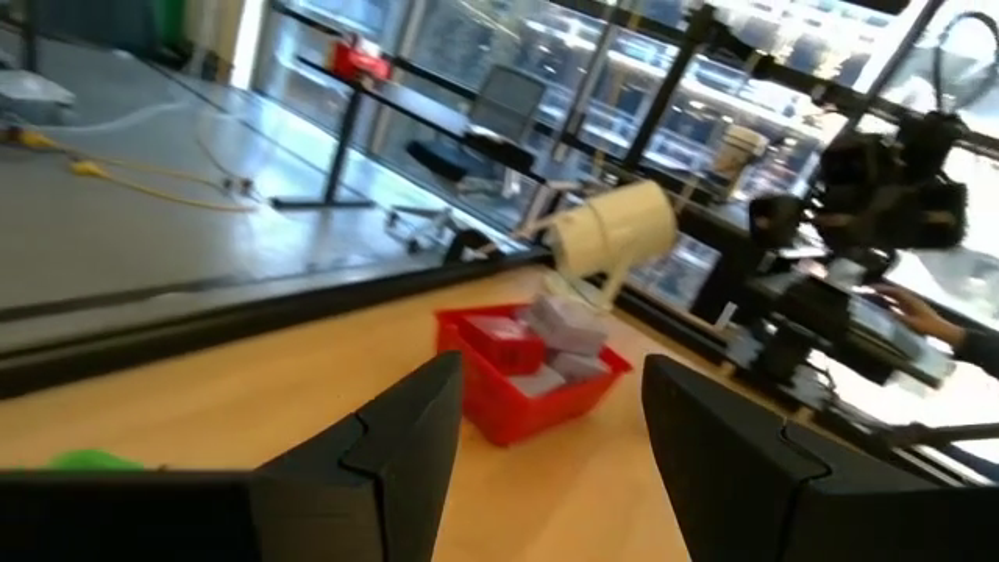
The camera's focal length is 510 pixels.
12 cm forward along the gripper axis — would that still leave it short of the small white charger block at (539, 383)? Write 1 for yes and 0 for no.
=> 1
